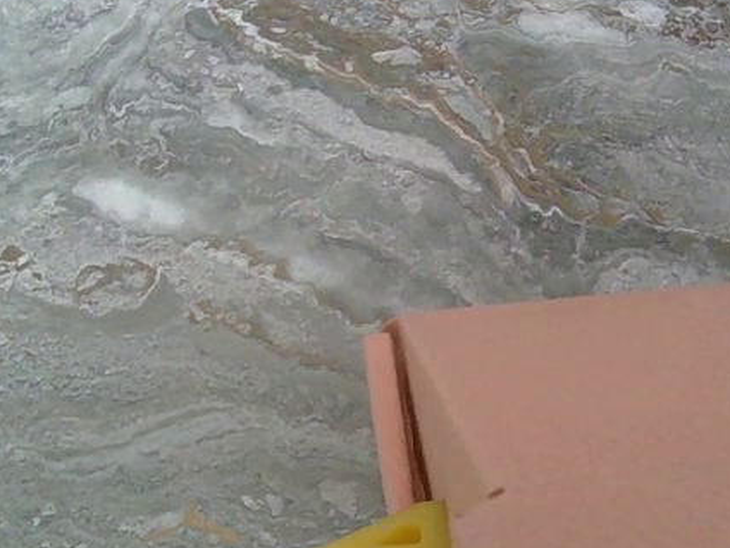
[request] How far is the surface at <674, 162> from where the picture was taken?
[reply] 209 millimeters.
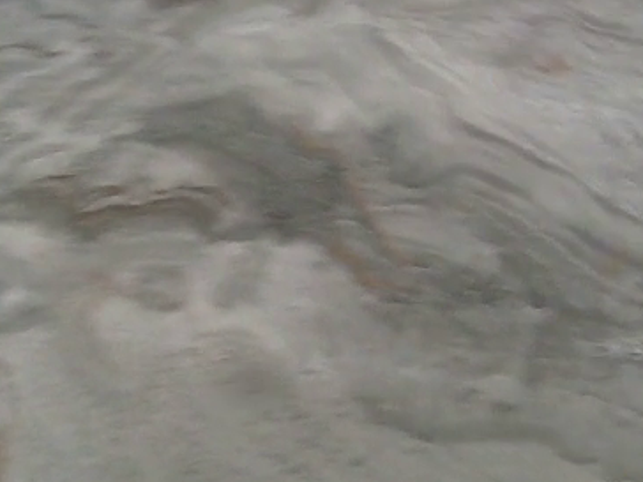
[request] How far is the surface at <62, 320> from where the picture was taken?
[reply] 200 millimeters.
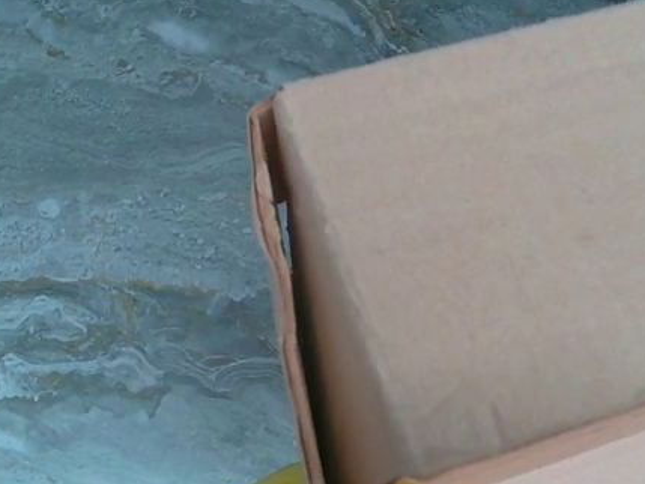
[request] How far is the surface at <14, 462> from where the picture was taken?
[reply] 275 millimeters.
